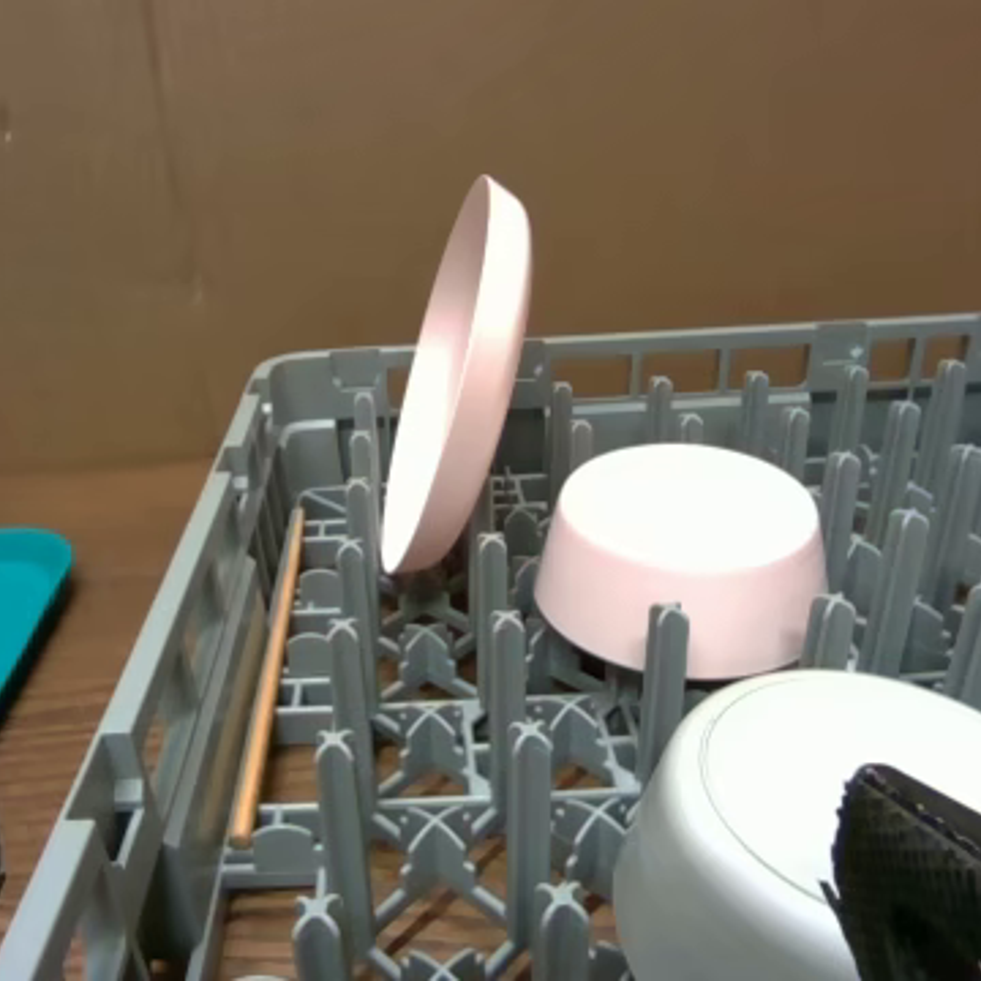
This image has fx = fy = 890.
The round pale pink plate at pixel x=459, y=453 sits 23.4 cm from the gripper's fingertips.
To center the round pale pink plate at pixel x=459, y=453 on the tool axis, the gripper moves 1.6 cm right and 5.2 cm down.
